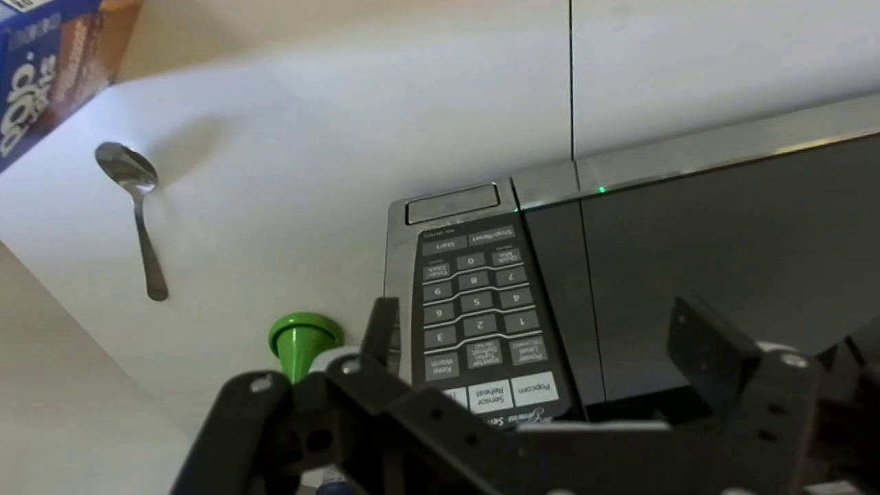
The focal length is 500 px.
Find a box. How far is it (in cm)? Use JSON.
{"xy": [65, 36], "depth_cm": 22.6}
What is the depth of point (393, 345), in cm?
13.0
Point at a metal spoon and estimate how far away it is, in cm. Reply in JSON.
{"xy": [129, 169], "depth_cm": 36.2}
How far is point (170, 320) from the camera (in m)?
0.467
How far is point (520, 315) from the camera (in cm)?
27.5
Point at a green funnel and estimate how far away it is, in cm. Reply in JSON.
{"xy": [306, 334], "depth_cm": 46.5}
